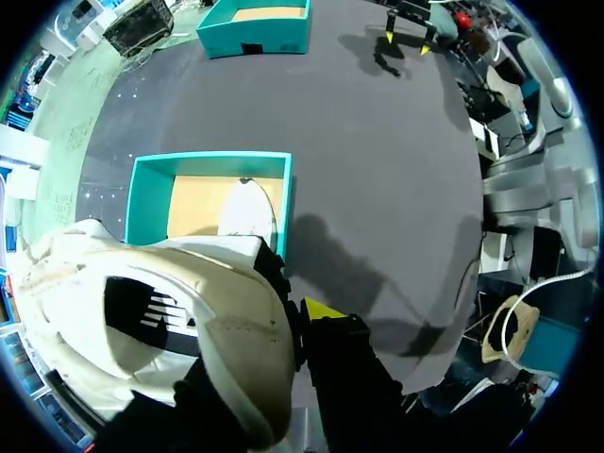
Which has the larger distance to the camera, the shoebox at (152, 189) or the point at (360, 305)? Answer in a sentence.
For the shoebox at (152, 189) versus the point at (360, 305), the deeper object is the point at (360, 305).

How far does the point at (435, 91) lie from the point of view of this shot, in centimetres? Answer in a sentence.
The range from the camera to the point at (435, 91) is 42.9 cm.

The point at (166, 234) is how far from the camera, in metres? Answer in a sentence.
From where the picture was taken, the point at (166, 234) is about 0.403 m away.

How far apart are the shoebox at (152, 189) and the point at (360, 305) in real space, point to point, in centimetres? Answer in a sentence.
The distance separating the shoebox at (152, 189) and the point at (360, 305) is roughly 52.6 cm.

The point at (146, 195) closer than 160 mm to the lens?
No

